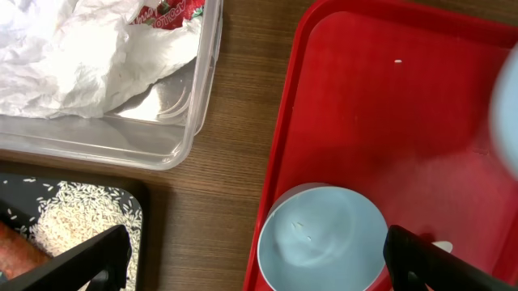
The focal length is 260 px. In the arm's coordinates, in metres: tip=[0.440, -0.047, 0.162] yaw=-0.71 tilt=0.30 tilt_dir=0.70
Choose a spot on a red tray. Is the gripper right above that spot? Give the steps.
Red tray: at (382, 134)
Where the gripper would land: (250, 152)
Error right in the picture ≈ 0.133 m
Error up in the picture ≈ 0.019 m
Picture right, in the arm's axes = (cos(yaw), sin(yaw)) = (cos(-0.71), sin(-0.71)) = (0.758, -0.652)
Picture up, in the arm's axes = (-sin(yaw), cos(yaw)) = (0.652, 0.758)
Move = error right · picture right + error up · picture up = 0.133 · (0.758, -0.652) + 0.019 · (0.652, 0.758) = (0.113, -0.072) m
Target = tip + move = (0.440, -0.047) + (0.113, -0.072) = (0.553, -0.119) m
Length of the move = √(0.113² + (-0.072)²) = 0.134 m
Lined up (within 0.02 m)? 0.134 ≥ 0.02, so no
